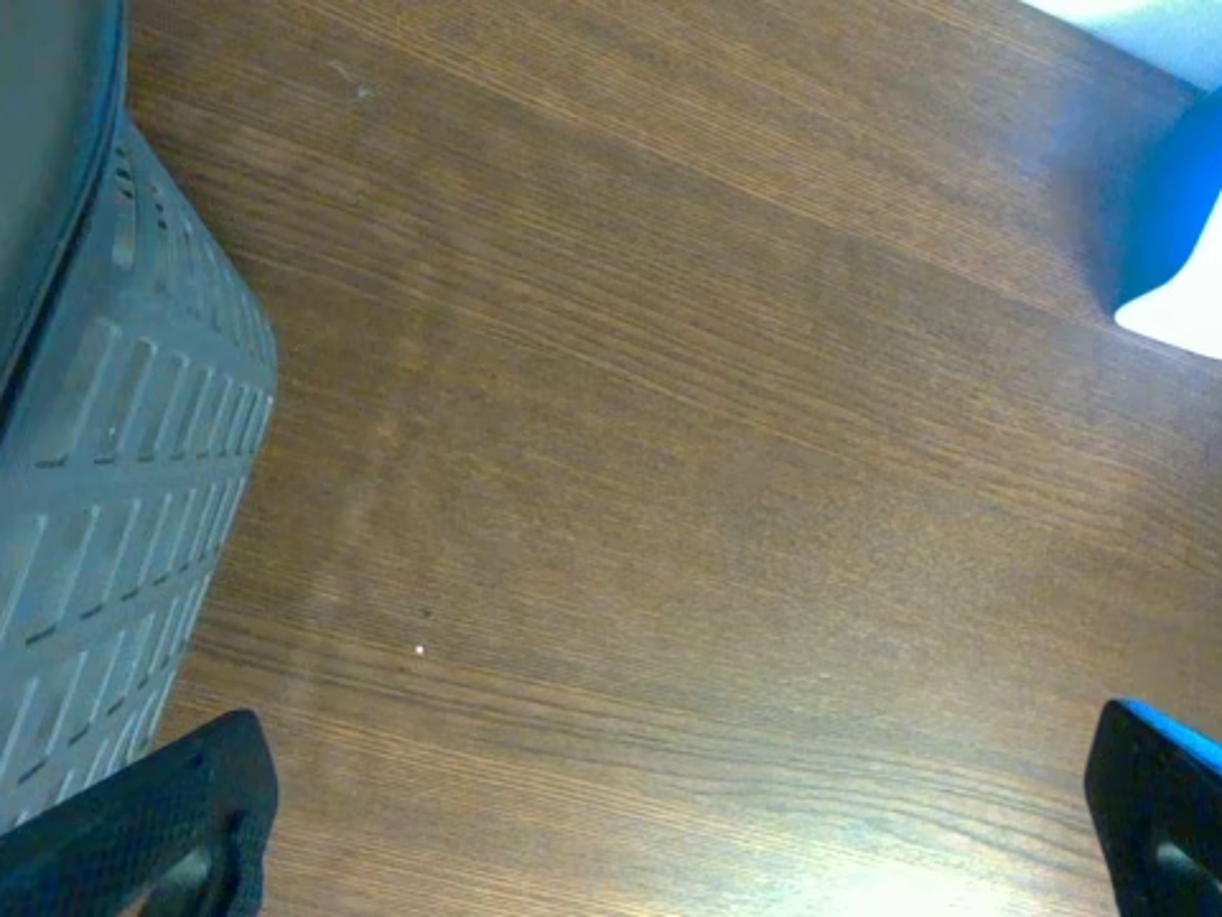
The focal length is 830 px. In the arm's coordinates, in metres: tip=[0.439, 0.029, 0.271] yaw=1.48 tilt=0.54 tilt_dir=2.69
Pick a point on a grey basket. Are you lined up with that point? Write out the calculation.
Grey basket: pixel (54, 612)
Going straight down, the gripper lands at: (554, 562)
Error right in the image ≈ -0.110 m
Error up in the image ≈ 0.005 m, ignoring height (the point only appears below the landing spot because of the viewpoint)
Image right, in the arm's axes = (cos(yaw), sin(yaw)) = (cos(1.48), sin(1.48)) = (0.091, 0.996)
Image up, in the arm's axes = (-sin(yaw), cos(yaw)) = (-0.996, 0.091)
Move = error right × image right + error up × image up = -0.110 × (0.091, 0.996) + 0.005 × (-0.996, 0.091) = (-0.015, -0.109) m
Target = tip + move = (0.439, 0.029) + (-0.015, -0.109) = (0.424, -0.080) m
Length of the move = √((-0.015)² + (-0.109)²) = 0.110 m
Lined up (within 0.02 m)? 0.110 ≥ 0.02, so no
